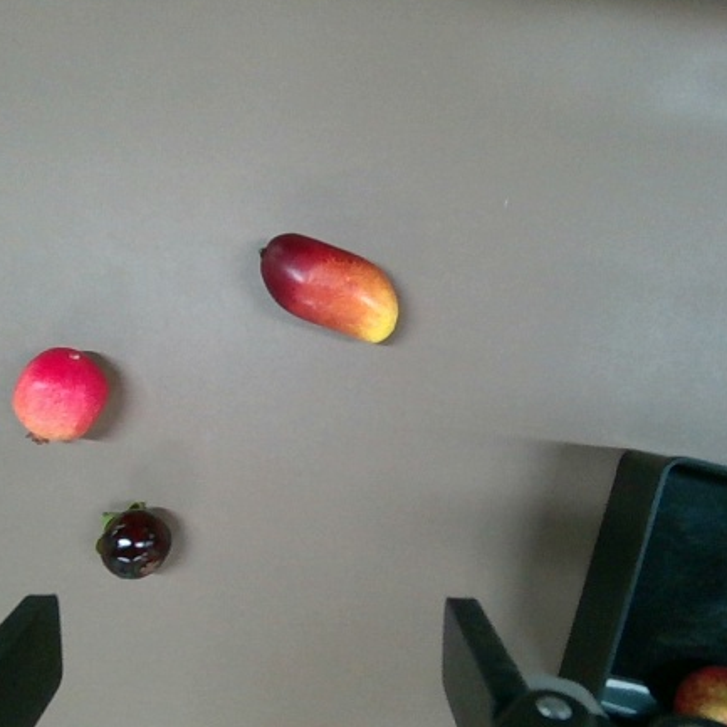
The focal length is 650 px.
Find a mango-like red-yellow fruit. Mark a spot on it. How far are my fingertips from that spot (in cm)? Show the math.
Where the fingertips would meet: pixel (251, 630), depth: about 16.4 cm
Mango-like red-yellow fruit: pixel (318, 281), depth: about 50.8 cm
Forward = object depth - fingertip depth = 50.8 - 16.4 = 34.4 cm
Right of the fingertips: about 3.0 cm
Down from the fingertips: about -14.3 cm
Total distance = sqrt(forward^2 + right^2 + down^2) = sqrt(34.4^2 + 3.0^2 + (-14.3)^2) = 37.4 cm
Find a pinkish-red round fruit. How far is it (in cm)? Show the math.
Pixel: (61, 390)
Opposite edges: (22, 420), (100, 368)
Apparent size = sqrt((100 - 22)^2 + (420 - 368)^2) = 94 px
Real size: about 7.6 cm
Distance = focal length * real size / apparent size = 650 * 7.6 / 94 = 52.6 cm
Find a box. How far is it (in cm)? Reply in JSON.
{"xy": [707, 566], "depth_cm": 53.1}
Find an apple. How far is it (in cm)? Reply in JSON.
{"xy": [714, 692], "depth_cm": 48.7}
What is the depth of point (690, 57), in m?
0.512
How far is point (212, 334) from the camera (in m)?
0.579
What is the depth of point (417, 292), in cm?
55.2
